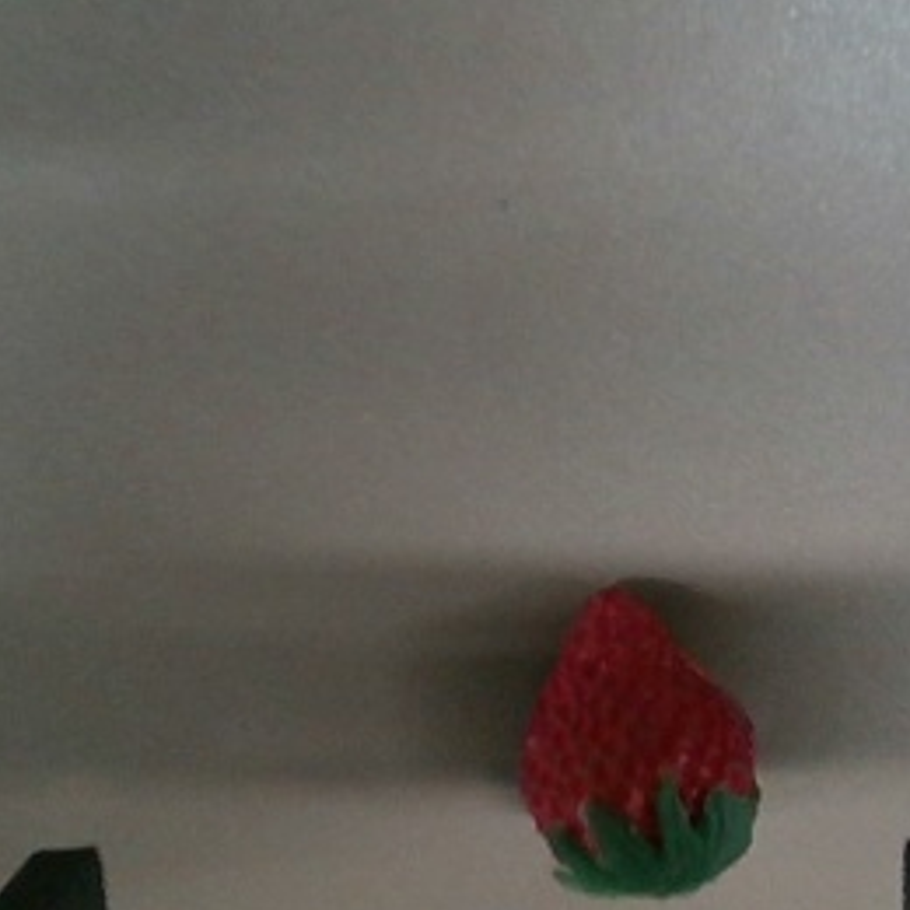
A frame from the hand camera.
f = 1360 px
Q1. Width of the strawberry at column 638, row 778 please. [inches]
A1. ~1.1 inches

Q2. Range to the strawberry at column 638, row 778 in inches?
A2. ~6.5 inches

